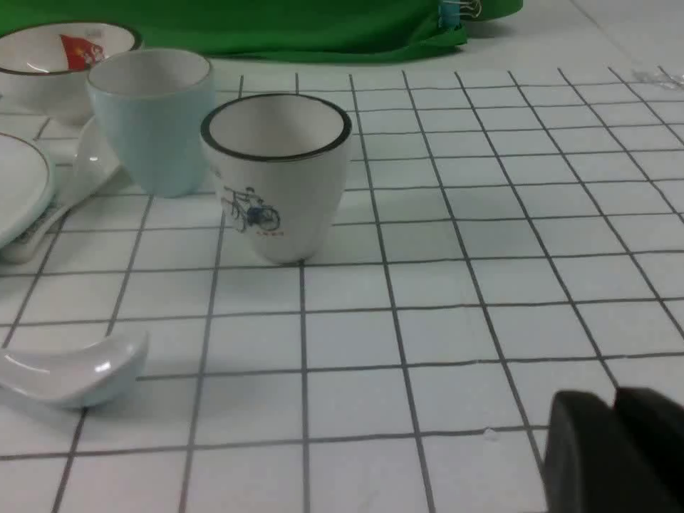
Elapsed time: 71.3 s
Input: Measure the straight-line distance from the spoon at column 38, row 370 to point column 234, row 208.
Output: 117 mm.
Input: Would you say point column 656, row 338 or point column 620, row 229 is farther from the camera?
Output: Point column 620, row 229.
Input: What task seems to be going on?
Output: Handling or arranging tableware.
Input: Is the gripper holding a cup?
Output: No, the gripper isn't holding a cup.
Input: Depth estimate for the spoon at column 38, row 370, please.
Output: 295 mm.
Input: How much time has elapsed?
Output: The elapsed time is 71.3 s.
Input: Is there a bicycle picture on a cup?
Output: Yes, one white cup has a bicycle picture on it.
